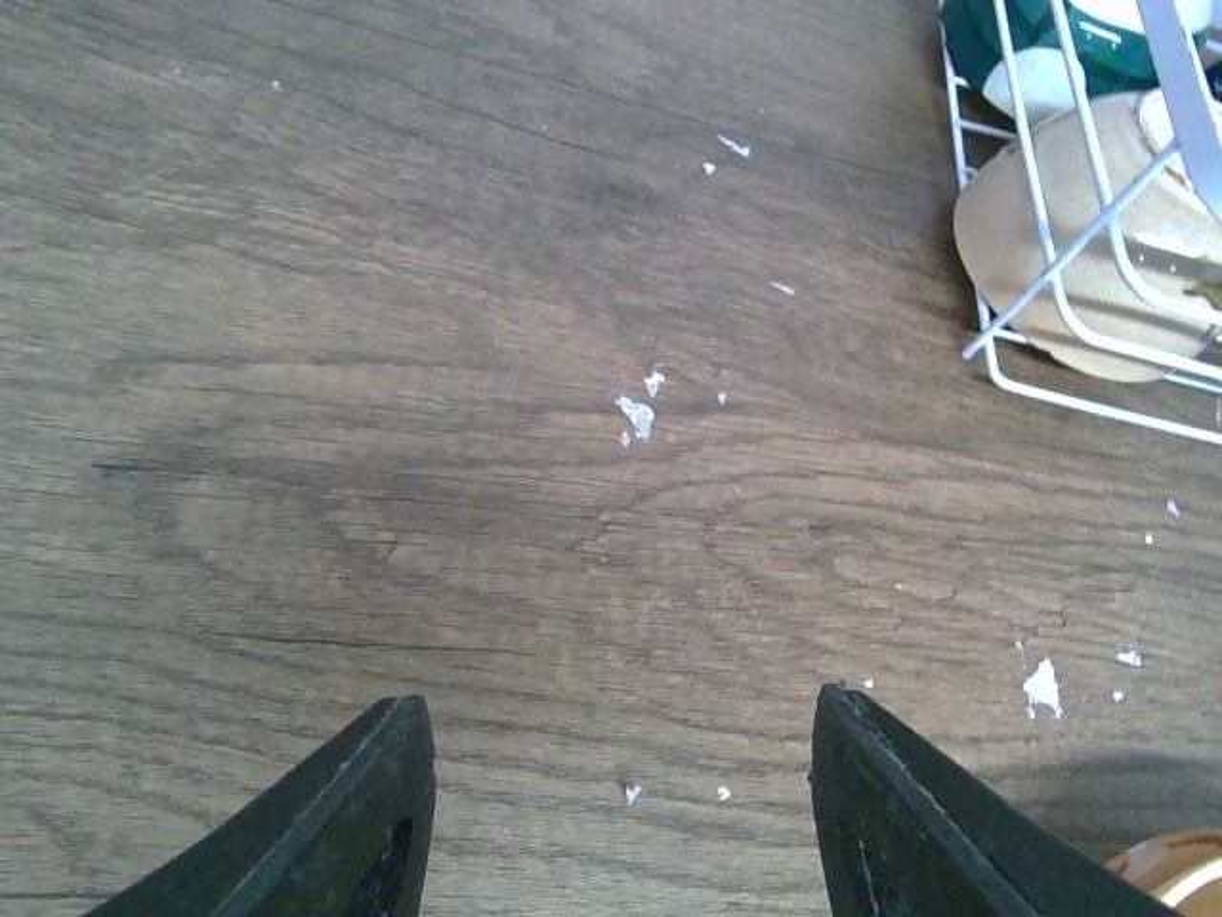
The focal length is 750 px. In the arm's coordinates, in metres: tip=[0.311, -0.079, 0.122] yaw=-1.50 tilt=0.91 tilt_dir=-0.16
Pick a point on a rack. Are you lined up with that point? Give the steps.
Rack: at (1177, 62)
Where the gripper would land if it went straight down: (502, 779)
Gap right in the image ~ 0.162 m
Gap up in the image ~ 0.179 m
Image right, in the arm's axes = (cos(yaw), sin(yaw)) = (cos(-1.50), sin(-1.50)) = (0.071, -0.997)
Image up, in the arm's axes = (-sin(yaw), cos(yaw)) = (0.997, 0.071)
Move = gap right * image right + gap up * image up = 0.162 * (0.071, -0.997) + 0.179 * (0.997, 0.071) = (0.190, -0.149) m
New position = tip + move = (0.311, -0.079) + (0.190, -0.149) = (0.501, -0.228) m
Length of the move = sqrt(0.190**2 + (-0.149)**2) = 0.241 m
Lined up (within 0.02 m)? 0.241 >= 0.02, so no
